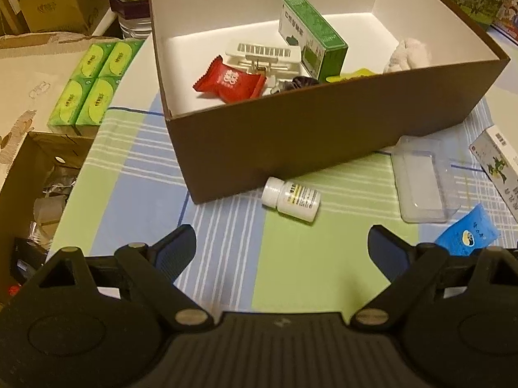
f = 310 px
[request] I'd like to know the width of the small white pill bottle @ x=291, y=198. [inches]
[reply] It's about 1.1 inches across.
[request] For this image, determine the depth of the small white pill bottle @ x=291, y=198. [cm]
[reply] About 25.1 centimeters from the camera.
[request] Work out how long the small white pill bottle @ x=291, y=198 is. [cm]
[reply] Around 4.7 centimeters, longest side.
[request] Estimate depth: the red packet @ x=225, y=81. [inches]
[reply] That's 12.3 inches.
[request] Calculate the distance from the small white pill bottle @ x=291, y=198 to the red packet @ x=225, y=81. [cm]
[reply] 14.5 centimeters or so.
